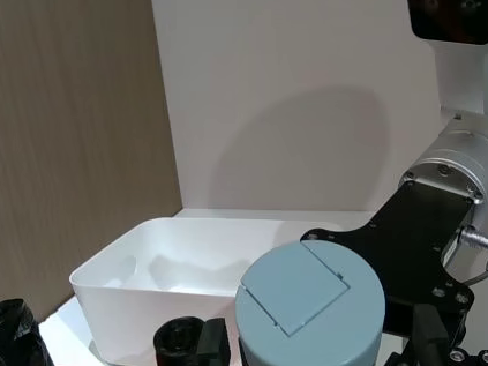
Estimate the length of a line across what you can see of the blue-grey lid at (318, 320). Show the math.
True size ~ 4.9 cm
Endpoints: (237, 320), (383, 320)
Size in the image = 383 - 237 = 146 px
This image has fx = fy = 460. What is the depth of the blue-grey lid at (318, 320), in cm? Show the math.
Depth = focal length * true size / size in the image = 460 * 4.9 / 146 = 15.4 cm
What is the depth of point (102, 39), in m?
0.76
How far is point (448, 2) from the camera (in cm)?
21.3
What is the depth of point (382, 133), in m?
0.90
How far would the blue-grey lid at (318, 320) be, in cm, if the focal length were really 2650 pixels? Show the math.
Depth = focal length * true size / size in the image = 2650 * 4.9 / 146 = 88.9 cm
